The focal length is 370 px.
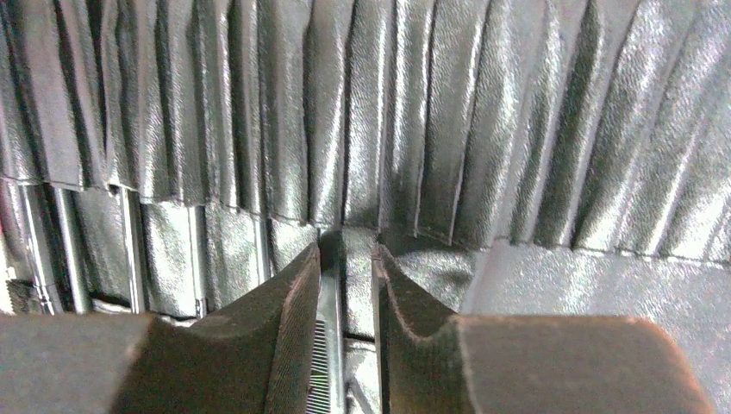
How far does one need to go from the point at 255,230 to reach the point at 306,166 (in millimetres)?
36

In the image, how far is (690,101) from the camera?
0.359 ft

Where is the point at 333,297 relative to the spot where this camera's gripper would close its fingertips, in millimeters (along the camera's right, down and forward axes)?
(-6, 19, 5)

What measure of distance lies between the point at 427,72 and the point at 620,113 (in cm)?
6.0

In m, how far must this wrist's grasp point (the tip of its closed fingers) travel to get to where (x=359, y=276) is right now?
0.010

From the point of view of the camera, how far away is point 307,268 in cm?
11.2

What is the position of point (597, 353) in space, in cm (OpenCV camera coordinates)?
(2.0, 1.3, 3.1)

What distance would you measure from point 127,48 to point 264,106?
57 mm

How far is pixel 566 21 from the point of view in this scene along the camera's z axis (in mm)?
107

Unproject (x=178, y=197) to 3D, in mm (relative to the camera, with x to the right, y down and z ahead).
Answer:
(-75, -3, 151)

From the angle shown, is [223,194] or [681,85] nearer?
[681,85]

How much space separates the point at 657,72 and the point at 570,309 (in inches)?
3.23

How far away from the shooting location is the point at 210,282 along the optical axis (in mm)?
166

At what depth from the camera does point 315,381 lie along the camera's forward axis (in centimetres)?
17.1

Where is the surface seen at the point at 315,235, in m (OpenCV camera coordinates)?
(-0.018, 0.012, 0.147)

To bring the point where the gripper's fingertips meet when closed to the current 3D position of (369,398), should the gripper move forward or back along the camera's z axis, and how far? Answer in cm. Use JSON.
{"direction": "forward", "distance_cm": 2.3}

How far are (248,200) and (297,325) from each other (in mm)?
72

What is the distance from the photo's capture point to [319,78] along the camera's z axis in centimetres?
12.7

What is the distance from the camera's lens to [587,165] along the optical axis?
120mm

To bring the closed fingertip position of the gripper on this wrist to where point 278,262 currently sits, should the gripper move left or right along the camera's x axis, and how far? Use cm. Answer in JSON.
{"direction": "left", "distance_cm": 2.9}

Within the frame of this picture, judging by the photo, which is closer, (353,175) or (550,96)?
(550,96)

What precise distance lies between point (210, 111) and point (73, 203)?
0.087 metres

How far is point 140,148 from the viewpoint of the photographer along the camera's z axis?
14.4 cm

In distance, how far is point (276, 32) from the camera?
0.406ft

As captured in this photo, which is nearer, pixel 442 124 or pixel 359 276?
pixel 442 124
